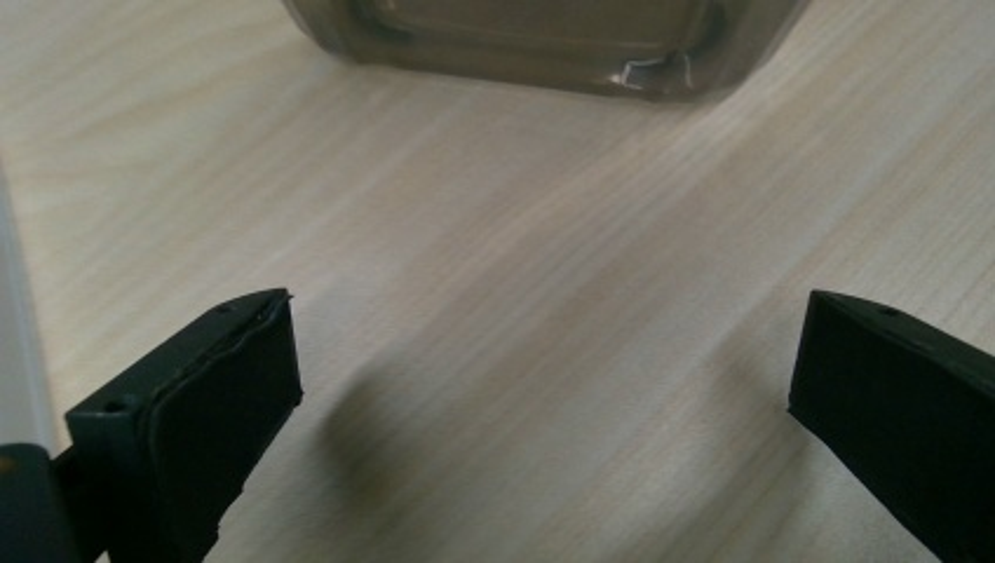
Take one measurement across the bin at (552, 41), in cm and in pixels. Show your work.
Actual size ≈ 12.2 cm
Opposite edges: (332, 51), (773, 51)
Apparent size = 773 - 332 = 441 px
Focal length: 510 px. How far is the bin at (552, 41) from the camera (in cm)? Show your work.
Depth = focal length · actual size / apparent size = 510 · 12.2 / 441 = 14.1 cm
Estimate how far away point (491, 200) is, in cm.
12.5
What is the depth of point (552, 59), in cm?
13.9
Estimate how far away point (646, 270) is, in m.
0.12
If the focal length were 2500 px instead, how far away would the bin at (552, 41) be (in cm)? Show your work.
Depth = focal length · actual size / apparent size = 2500 · 12.2 / 441 = 69.2 cm
